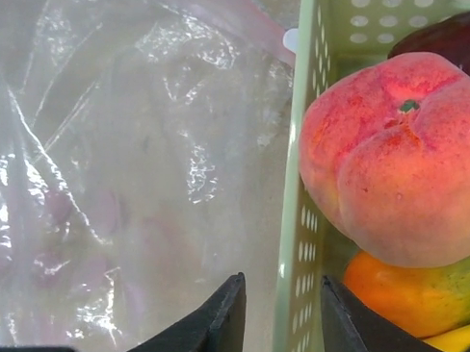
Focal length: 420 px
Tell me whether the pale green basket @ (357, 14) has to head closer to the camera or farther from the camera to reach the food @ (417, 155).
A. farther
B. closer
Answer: B
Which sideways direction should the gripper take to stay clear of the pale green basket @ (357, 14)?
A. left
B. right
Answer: A
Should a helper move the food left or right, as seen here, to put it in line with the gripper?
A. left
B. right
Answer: A
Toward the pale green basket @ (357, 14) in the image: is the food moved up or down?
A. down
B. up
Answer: B
